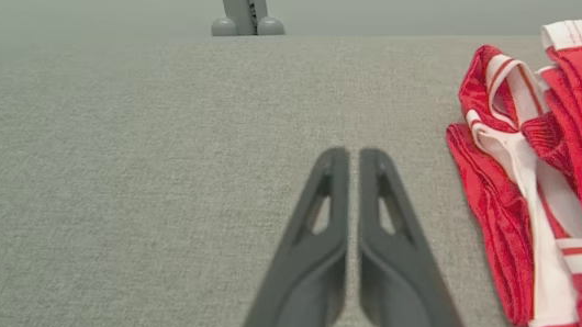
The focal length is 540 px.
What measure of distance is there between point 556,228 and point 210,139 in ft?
0.694

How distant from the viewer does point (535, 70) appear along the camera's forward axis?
15.43 inches

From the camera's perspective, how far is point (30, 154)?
363 mm

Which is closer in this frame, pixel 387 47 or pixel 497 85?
pixel 497 85

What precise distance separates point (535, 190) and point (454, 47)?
0.725 feet

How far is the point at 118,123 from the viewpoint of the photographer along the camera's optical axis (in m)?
0.381

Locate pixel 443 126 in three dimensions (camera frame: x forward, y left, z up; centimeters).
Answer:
(33.7, -9.7, 2.4)

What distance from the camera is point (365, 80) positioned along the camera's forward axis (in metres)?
0.396

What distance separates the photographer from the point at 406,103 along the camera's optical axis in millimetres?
364

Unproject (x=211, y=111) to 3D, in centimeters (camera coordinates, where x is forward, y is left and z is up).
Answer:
(38.0, 5.4, 3.7)

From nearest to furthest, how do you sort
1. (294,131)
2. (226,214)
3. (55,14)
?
(226,214) < (294,131) < (55,14)

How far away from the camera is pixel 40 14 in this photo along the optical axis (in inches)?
33.65

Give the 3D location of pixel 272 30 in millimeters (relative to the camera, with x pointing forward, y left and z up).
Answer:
(793, 26, 198)

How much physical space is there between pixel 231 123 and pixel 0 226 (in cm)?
14.2

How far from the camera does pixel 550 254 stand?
0.772ft

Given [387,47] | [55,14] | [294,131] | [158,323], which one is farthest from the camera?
[55,14]

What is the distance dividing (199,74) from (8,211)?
0.168 meters

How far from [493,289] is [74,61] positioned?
0.388m

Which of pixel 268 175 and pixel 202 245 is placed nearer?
pixel 202 245

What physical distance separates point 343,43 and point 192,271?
0.865 feet

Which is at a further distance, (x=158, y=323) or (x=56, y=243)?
(x=56, y=243)

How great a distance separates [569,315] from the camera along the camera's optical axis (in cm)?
21.5

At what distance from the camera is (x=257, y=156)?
1.093ft
